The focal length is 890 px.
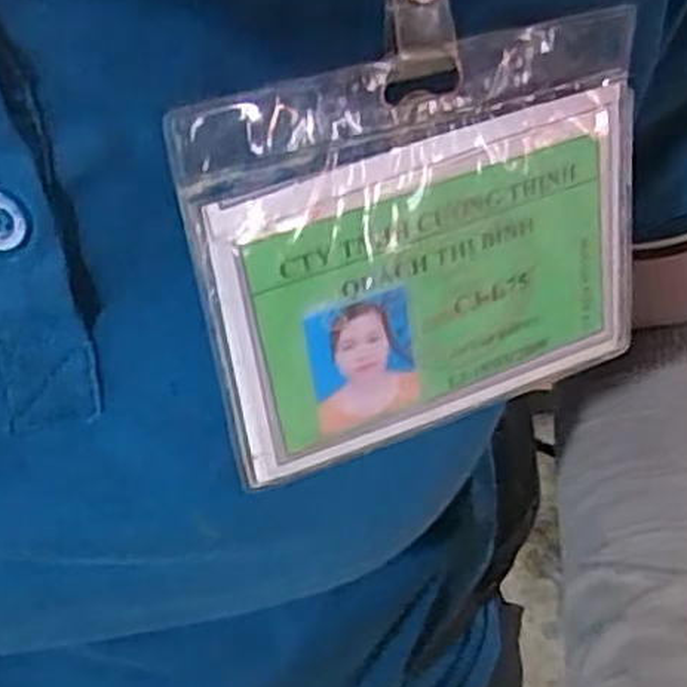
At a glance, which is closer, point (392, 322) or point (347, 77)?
point (347, 77)

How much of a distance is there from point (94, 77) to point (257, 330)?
0.056 metres

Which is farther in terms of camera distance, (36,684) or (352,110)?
(36,684)

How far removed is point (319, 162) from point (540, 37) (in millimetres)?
52

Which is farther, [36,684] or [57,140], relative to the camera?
[36,684]

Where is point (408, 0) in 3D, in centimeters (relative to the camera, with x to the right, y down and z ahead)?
(1.2, -6.1, 15.7)

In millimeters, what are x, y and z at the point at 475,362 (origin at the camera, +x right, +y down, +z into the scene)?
(29, 4, 198)

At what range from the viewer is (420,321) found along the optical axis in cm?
18.8

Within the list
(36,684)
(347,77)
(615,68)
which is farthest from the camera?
(36,684)

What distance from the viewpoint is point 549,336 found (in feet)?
0.668

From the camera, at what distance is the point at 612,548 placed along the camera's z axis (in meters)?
0.257

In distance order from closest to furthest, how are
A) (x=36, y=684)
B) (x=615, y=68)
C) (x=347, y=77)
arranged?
(x=347, y=77) → (x=615, y=68) → (x=36, y=684)

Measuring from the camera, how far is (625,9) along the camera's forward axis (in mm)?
176

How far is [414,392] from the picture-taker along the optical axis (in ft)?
0.633

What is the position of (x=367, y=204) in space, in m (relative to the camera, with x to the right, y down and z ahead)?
(0.005, -0.027, 0.171)

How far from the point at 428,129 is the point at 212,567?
0.109m

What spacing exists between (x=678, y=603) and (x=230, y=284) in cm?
14.7

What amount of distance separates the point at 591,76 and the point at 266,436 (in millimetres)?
100

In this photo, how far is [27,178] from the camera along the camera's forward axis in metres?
0.170

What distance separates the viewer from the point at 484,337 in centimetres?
19.6

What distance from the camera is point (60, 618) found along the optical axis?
8.15 inches

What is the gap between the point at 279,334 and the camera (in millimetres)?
177
